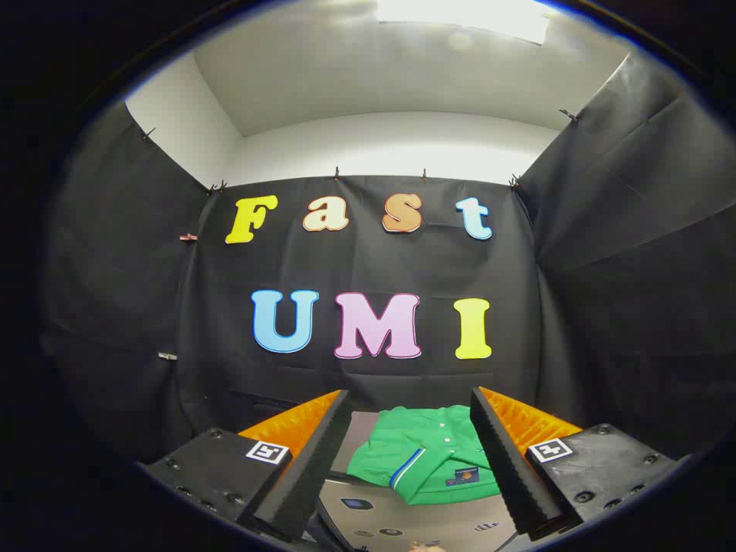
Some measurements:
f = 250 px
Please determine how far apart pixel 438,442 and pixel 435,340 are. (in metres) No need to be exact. 0.72
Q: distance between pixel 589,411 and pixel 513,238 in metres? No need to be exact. 1.02
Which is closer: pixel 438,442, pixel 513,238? pixel 438,442
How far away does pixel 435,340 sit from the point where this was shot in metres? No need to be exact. 0.99
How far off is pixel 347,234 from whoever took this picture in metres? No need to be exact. 1.22
